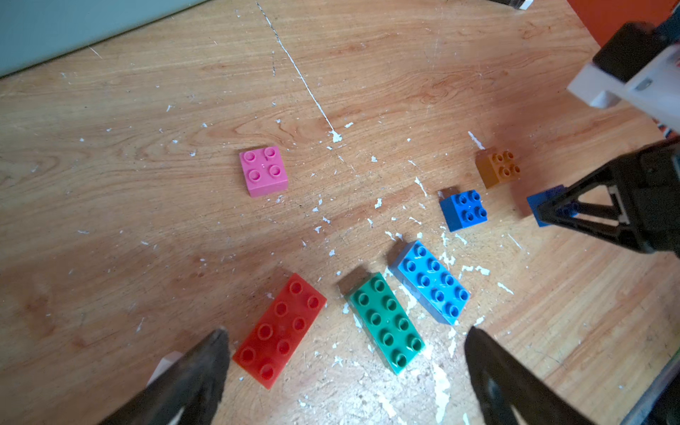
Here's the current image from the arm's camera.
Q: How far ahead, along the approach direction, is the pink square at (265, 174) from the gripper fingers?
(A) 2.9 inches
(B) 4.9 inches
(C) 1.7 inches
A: (B) 4.9 inches
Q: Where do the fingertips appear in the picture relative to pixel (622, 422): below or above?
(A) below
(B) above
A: (B) above
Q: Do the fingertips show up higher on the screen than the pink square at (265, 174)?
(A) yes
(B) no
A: (B) no
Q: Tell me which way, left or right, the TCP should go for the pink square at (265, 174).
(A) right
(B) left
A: (B) left
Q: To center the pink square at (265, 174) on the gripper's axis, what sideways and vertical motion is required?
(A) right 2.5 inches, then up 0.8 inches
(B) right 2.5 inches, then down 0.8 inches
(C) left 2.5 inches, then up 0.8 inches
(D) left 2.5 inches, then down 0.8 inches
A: (C) left 2.5 inches, then up 0.8 inches
